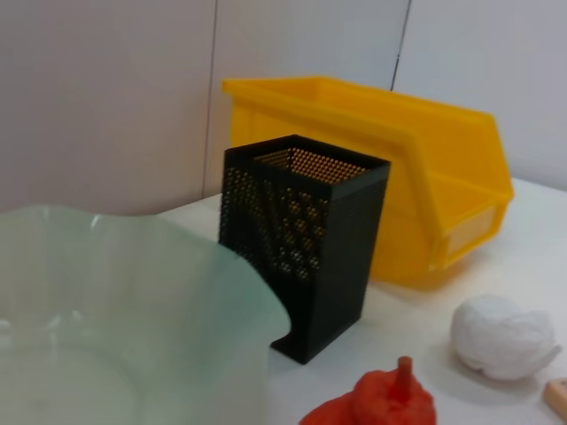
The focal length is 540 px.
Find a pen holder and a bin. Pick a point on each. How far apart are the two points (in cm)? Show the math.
Pen holder: pixel (301, 240), depth ~ 28.4 cm
Bin: pixel (399, 177), depth ~ 37.0 cm
Gap across the image ~ 8.0 cm
Depth gap = 37.0 - 28.4 = 8.6 cm
Total distance = sqrt(gap across the image**2 + depth gap**2) = sqrt(8.0**2 + 8.6**2) = 11.7 cm
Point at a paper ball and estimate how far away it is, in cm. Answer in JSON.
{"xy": [500, 336], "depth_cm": 30.3}
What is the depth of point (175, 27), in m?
0.44
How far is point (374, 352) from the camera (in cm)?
32.5
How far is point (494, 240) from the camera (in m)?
0.52
